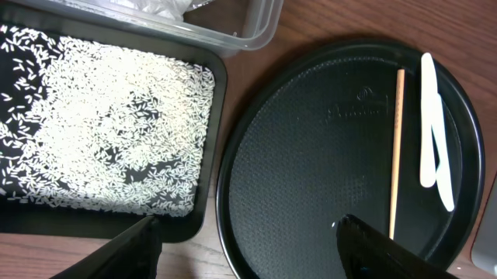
- Q: lateral offset of the shallow black tray located at [28, 218] from the end effector's fingertips. [centimeters] Positive means right.
= -21.1
